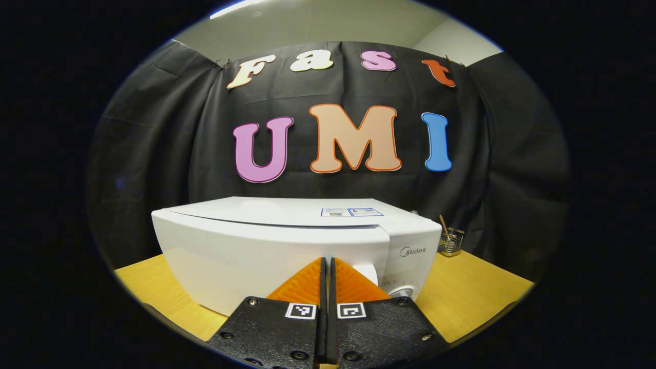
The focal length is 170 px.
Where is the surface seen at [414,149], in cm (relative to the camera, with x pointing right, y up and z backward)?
(33.8, 16.7, -56.3)

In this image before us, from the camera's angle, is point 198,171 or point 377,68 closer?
point 377,68

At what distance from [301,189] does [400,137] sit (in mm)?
440

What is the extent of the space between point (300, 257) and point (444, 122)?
2.540ft

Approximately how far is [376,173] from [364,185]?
6.5 centimetres

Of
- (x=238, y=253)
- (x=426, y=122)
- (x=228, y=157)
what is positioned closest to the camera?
(x=238, y=253)

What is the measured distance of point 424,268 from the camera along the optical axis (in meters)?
0.150

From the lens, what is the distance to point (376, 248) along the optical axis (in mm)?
141

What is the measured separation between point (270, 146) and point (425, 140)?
62.9cm

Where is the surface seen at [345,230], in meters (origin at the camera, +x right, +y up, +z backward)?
(0.018, -0.050, -0.157)

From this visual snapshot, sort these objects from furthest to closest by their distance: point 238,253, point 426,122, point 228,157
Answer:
point 228,157
point 426,122
point 238,253

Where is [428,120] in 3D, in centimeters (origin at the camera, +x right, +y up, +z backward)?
(41.5, 31.1, -53.4)

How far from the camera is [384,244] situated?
141mm

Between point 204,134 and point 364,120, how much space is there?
0.802m

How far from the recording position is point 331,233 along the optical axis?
0.498 ft

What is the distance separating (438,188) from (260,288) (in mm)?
693

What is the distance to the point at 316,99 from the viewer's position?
58.0 cm

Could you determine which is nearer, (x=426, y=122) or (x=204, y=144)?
(x=426, y=122)

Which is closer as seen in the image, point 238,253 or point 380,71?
point 238,253

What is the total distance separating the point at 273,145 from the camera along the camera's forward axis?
23.72 inches

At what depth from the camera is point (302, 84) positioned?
0.593m

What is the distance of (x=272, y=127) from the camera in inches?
23.64

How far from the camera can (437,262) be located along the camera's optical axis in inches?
15.35
